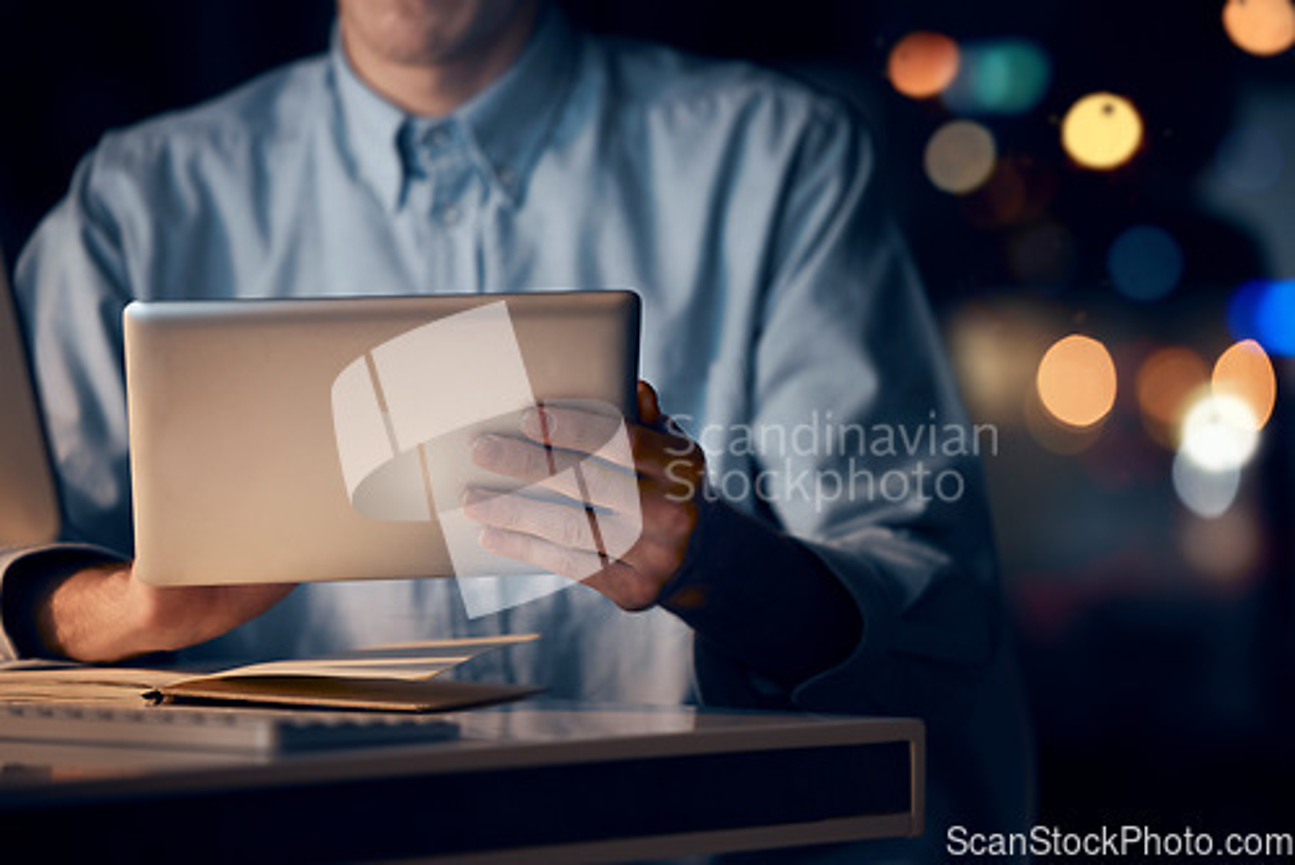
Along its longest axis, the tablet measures 24.5 cm.
